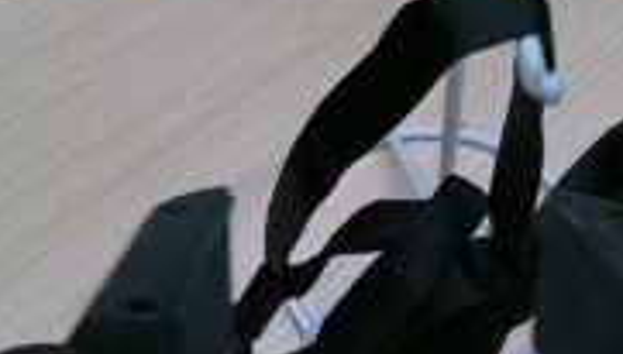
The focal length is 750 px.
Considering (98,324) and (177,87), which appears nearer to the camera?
(98,324)

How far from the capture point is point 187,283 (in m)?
0.084

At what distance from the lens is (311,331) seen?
0.990 ft

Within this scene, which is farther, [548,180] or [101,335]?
[548,180]

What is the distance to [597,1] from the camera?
16.63 inches

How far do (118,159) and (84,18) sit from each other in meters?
0.113

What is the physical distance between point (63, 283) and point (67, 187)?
0.181ft

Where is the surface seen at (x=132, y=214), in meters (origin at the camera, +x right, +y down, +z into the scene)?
(-0.083, 0.018, 0.352)

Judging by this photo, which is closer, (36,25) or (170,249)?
(170,249)

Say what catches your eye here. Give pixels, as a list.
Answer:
- hooked black fabric bow tie (435,286)

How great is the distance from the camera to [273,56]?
41.3cm

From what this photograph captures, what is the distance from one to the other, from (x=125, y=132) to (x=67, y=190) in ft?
0.141

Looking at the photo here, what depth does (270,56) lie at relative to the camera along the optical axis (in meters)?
0.413

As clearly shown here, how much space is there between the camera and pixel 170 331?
0.252ft

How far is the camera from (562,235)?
0.100 metres

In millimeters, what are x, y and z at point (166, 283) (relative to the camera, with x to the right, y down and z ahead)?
(-16, 12, 84)

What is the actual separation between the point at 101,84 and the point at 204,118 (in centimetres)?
6.5

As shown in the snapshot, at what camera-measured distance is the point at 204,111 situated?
1.282 ft
